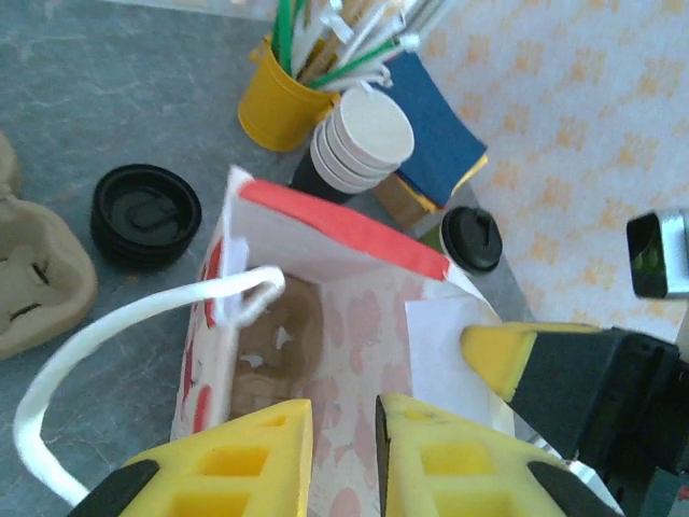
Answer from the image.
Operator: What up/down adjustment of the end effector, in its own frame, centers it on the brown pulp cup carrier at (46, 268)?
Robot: Down: 0.080 m
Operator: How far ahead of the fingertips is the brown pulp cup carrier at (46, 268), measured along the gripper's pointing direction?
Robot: 0.224 m
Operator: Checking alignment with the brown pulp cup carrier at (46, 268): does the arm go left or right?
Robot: Left
